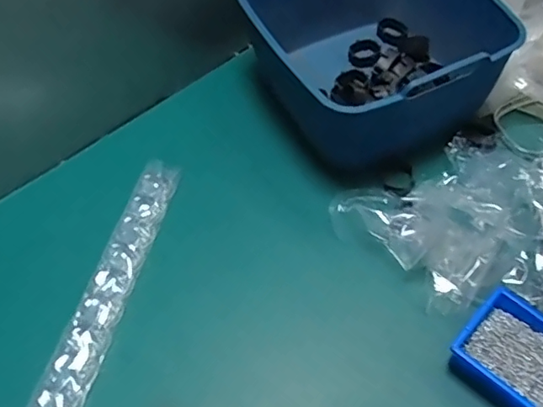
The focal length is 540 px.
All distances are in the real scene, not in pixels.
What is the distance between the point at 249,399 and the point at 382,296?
18.7 cm

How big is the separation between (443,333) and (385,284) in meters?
0.087

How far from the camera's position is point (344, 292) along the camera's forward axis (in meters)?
0.616

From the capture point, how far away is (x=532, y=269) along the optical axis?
570mm

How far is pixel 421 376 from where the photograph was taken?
1.775 ft

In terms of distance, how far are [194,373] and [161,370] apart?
0.114 feet

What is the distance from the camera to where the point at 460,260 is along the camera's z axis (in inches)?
23.88

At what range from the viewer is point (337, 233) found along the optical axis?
0.644 m

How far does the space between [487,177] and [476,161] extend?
0.025 metres

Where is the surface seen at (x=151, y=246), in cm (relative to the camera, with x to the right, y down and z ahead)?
(-13.6, 5.4, 65.9)

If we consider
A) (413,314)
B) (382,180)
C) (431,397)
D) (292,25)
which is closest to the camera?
(431,397)

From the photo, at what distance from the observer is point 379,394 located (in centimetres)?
53.8

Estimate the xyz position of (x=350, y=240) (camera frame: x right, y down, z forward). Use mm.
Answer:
(95, 45, 636)

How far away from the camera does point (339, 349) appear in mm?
582

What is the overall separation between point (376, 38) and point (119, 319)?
21.81 inches

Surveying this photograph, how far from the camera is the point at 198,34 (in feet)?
2.817

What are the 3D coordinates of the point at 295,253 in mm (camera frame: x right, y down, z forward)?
(31, 62, 654)

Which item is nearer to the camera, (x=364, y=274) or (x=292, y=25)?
(x=364, y=274)

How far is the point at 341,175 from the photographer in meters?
0.729

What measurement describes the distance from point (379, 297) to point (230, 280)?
0.181 m

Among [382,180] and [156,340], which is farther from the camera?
[382,180]

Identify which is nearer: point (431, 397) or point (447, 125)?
point (431, 397)

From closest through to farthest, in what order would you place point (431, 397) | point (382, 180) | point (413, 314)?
point (431, 397)
point (413, 314)
point (382, 180)
